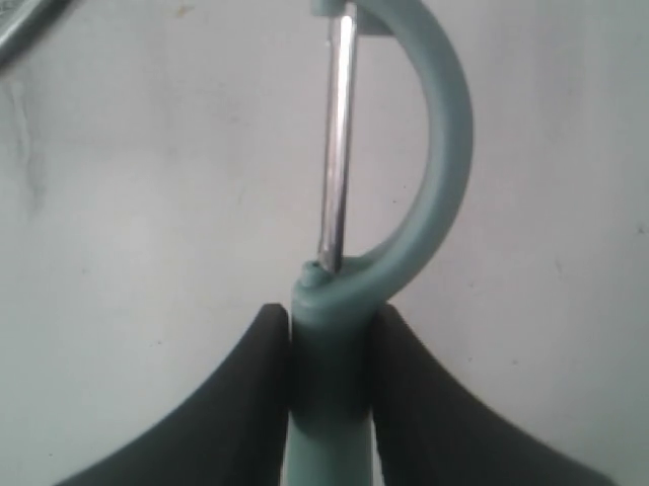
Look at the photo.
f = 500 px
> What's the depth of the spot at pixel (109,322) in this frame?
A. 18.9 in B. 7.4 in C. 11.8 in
B
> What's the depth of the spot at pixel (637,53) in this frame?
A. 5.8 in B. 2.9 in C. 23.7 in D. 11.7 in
A
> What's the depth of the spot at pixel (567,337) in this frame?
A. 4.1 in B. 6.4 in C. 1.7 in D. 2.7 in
B
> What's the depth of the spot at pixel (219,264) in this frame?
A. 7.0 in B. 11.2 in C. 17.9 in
A
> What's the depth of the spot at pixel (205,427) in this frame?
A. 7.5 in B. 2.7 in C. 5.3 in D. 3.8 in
B
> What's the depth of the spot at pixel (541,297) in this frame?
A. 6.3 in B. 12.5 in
A
